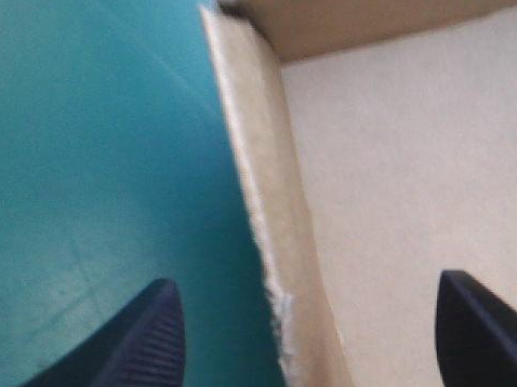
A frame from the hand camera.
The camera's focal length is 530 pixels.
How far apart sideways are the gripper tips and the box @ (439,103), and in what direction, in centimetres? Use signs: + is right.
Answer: +5.2
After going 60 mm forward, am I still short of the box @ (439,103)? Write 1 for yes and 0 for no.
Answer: 1
